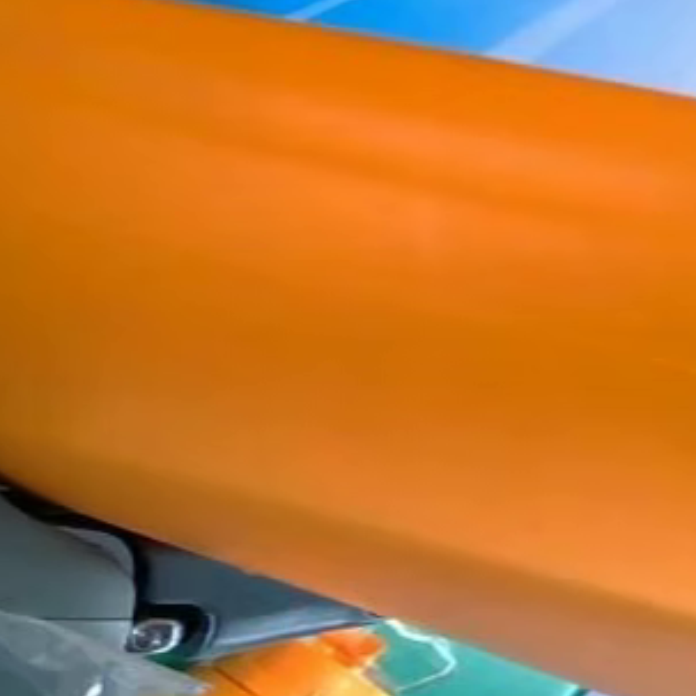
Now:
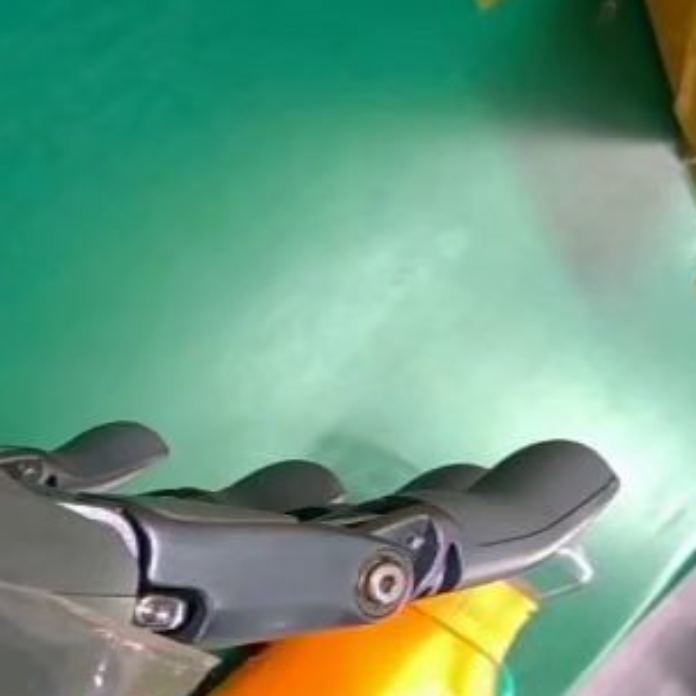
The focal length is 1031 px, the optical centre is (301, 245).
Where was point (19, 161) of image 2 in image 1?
out of view
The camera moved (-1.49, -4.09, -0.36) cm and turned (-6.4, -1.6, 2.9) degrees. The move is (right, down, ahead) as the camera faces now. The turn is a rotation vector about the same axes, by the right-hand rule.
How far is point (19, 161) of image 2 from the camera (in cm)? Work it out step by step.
In image 1: out of view, so can't triangulate
Depth by eye: about 6.7 cm
